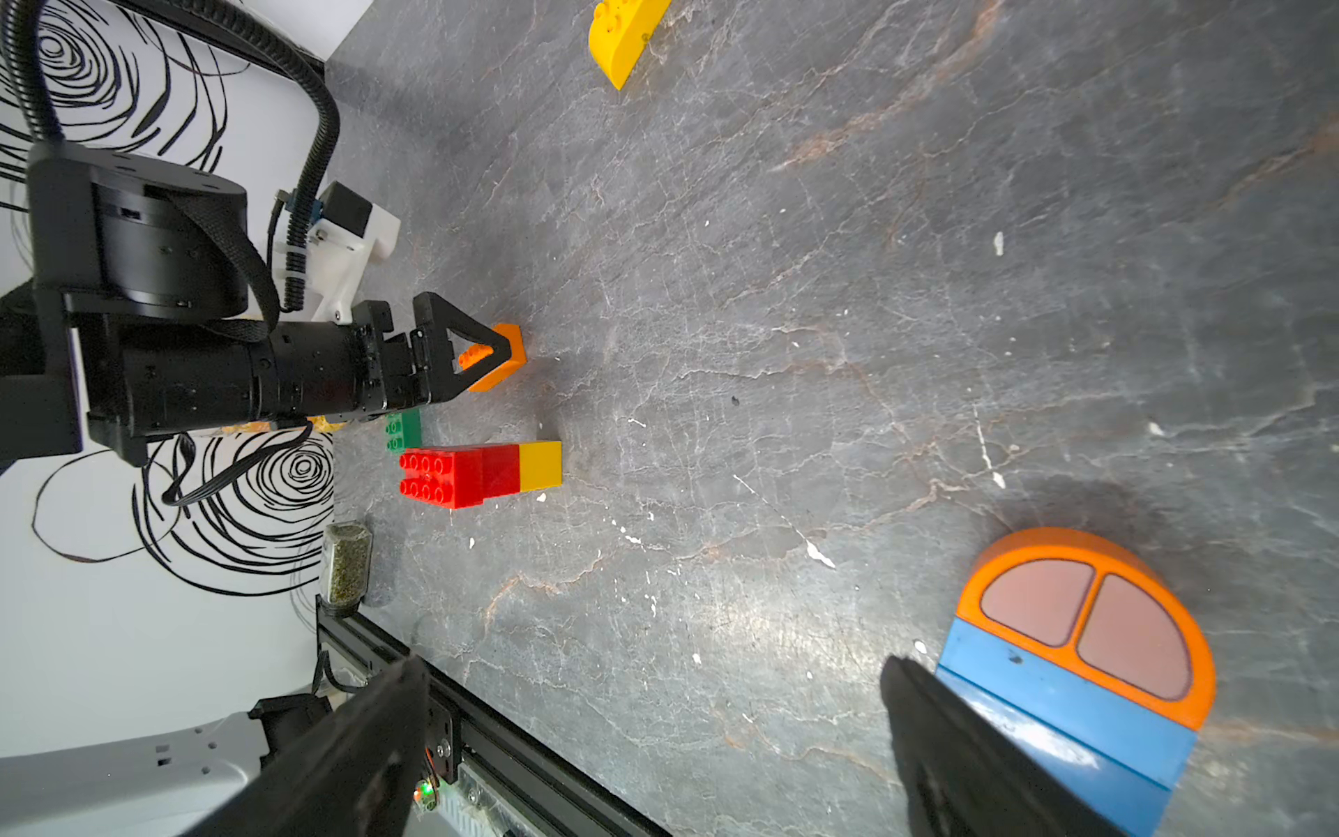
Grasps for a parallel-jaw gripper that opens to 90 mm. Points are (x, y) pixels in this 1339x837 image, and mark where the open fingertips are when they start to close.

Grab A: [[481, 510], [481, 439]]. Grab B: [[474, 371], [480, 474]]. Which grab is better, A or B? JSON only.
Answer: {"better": "A", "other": "finger_hits_object"}

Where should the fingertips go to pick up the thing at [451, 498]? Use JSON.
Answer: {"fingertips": [[465, 430], [466, 511]]}

